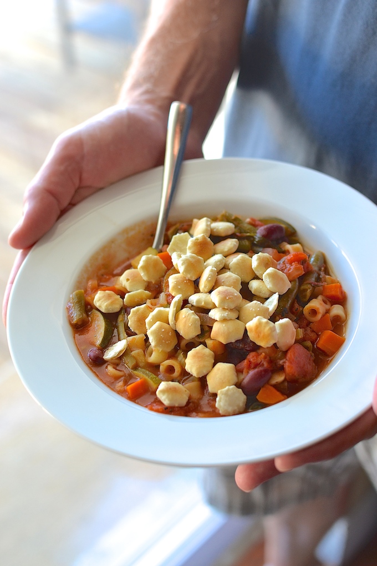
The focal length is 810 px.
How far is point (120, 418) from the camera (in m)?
0.42
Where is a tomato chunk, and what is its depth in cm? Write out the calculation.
Location: (299, 364)
Edge pixels: (294, 344), (303, 380)
Apparent span = √((303 − 294)² + (380 − 344)²) = 37 px
Physical span ≈ 2.1 cm
Depth = focal length × physical span ÷ apparent span = 810 × 2.1 ÷ 37 = 46.0 cm
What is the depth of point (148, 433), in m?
0.41
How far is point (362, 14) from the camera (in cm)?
49.1
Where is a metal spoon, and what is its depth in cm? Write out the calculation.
Location: (172, 163)
Edge pixels: (157, 249), (182, 103)
Apparent span = √((182 − 157)² + (249 − 103)²) = 148 px
Physical span ≈ 10.0 cm
Depth = focal length × physical span ÷ apparent span = 810 × 10.0 ÷ 148 = 54.7 cm
